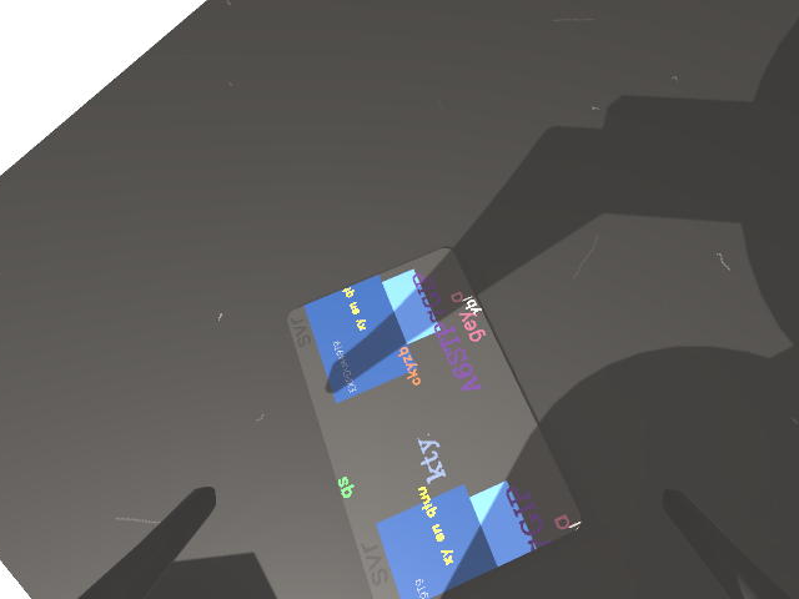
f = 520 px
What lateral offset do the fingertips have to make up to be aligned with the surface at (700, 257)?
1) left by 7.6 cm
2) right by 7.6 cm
2
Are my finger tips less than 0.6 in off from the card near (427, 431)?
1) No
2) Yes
1
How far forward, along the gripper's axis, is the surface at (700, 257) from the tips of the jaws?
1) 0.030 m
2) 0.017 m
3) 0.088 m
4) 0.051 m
4
